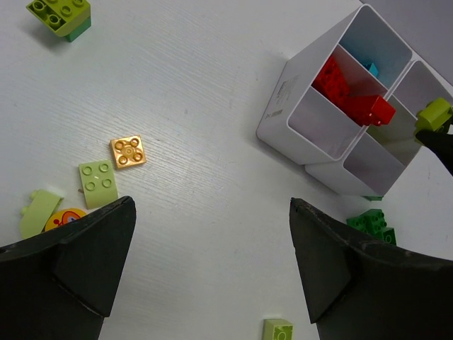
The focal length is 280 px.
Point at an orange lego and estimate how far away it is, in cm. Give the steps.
Position in the image: (128, 150)
Endpoints: (113, 154), (143, 148)
Apparent size = √((143 − 113)² + (154 − 148)²) = 31 px
Physical size ≈ 3.2 cm
Distance = focal length × physical size / apparent size = 280 × 3.2 / 31 = 28.9 cm
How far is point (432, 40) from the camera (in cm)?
54.4
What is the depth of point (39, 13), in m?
0.261
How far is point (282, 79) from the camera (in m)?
0.401
